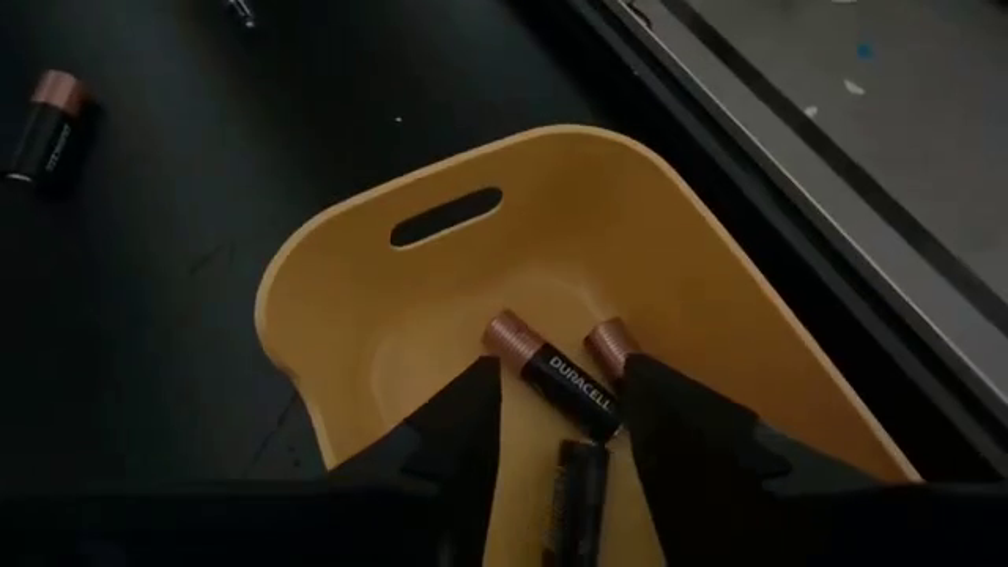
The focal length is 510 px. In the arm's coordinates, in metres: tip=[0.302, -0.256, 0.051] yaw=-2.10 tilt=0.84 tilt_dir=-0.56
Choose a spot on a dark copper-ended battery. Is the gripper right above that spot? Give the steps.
Dark copper-ended battery: at (566, 383)
Spot straight below the gripper: (537, 426)
Gap right in the image ≈ 0.008 m
Gap up in the image ≈ 0.010 m
Image right, in the arm's axes = (cos(yaw), sin(yaw)) = (cos(-2.10), sin(-2.10)) = (-0.505, -0.863)
Image up, in the arm's axes = (-sin(yaw), cos(yaw)) = (0.863, -0.505)
Move = gap right × image right + gap up × image up = 0.008 × (-0.505, -0.863) + 0.010 × (0.863, -0.505) = (0.005, -0.012) m
Goal = tip + move = (0.302, -0.256) + (0.005, -0.012) = (0.307, -0.268) m
Length of the move = √(0.005² + (-0.012)²) = 0.013 m
Lined up (within 0.02 m)? 0.013 < 0.02, so yes
